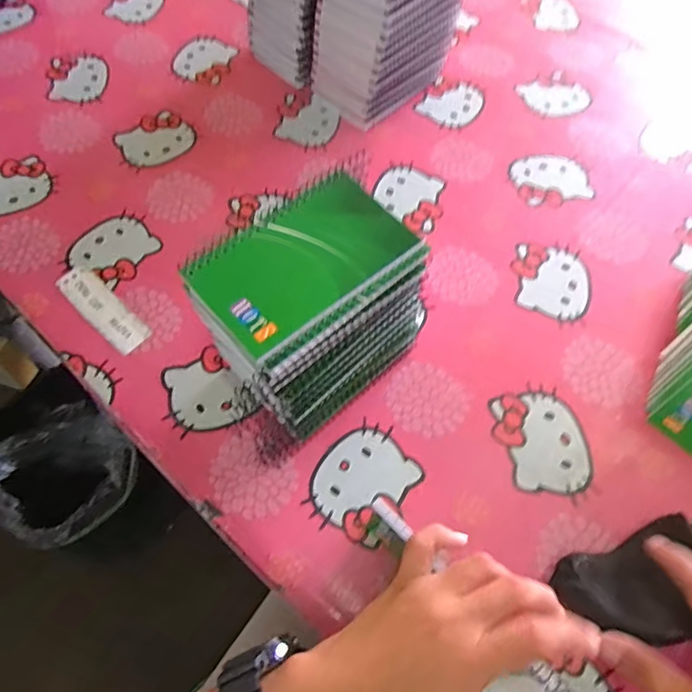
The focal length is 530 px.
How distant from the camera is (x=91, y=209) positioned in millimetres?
528

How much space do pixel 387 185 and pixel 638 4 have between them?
0.50 meters

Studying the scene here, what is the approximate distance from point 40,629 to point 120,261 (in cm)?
122.8

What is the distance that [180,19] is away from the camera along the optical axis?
26.78 inches

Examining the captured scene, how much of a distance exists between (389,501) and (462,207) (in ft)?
1.00

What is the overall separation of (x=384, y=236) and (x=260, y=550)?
0.776 feet

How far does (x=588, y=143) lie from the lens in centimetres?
59.1

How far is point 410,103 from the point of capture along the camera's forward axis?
2.014 feet

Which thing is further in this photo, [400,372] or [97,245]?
[97,245]

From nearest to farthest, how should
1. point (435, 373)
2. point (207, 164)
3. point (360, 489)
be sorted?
point (360, 489) < point (435, 373) < point (207, 164)

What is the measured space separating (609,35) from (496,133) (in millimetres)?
256

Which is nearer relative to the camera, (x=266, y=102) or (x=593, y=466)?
(x=593, y=466)

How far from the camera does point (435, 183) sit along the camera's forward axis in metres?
0.56

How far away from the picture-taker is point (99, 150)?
56.9 cm

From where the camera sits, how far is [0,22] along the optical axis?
67.1cm

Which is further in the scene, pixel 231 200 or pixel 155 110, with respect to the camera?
pixel 155 110

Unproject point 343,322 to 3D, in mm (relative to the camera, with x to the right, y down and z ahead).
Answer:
(-1, -14, 321)

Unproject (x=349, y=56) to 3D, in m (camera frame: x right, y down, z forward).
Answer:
(0.003, -0.301, 0.555)

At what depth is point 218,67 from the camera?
63.9 centimetres

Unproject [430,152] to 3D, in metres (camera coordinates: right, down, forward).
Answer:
(0.092, -0.210, 0.579)

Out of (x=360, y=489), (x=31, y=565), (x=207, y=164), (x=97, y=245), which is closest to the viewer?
(x=360, y=489)

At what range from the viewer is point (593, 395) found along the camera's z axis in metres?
0.45

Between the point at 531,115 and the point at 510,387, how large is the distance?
0.35 metres
